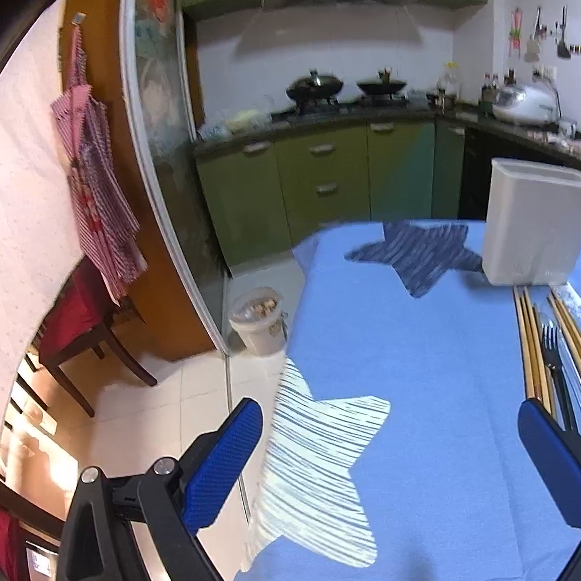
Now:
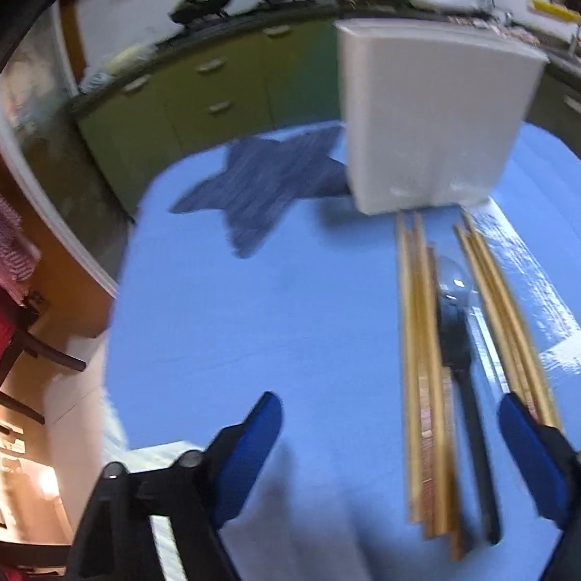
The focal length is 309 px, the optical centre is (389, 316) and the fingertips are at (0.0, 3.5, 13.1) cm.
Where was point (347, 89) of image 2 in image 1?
[493, 205]
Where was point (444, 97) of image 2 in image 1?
[547, 216]
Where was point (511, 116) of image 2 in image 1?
out of view
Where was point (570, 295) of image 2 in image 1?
out of view
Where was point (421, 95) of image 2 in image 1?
[535, 215]
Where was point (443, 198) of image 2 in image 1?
[539, 279]
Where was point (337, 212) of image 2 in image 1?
[475, 281]
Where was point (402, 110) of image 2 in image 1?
[525, 222]
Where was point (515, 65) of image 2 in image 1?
out of view
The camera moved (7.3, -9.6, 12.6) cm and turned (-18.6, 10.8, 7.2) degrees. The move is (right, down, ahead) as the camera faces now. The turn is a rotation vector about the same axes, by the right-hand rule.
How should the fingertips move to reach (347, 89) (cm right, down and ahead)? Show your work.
Same point in image 1: (493, 205)
Lens distortion: too large to triangulate
Depth by eye: about 17.0 cm
Right of the camera: about -2.9 cm
Down from the camera: about -15.7 cm
Offset = (right, down, depth) - fingertips = (-2.9, -15.7, 17.0) - (0.0, 3.5, 13.1) = (-2.9, -19.2, 3.9) cm
Between the fingers? no
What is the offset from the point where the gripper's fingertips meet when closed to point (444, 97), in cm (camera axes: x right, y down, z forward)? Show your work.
Same point in image 1: (547, 216)
Lens distortion: too large to triangulate
Depth by eye: about 16.5 cm
Right of the camera: about 3.7 cm
Down from the camera: about -14.5 cm
Offset = (right, down, depth) - fingertips = (3.7, -14.5, 16.5) - (0.0, 3.5, 13.1) = (3.7, -18.0, 3.4) cm
Between the fingers? no
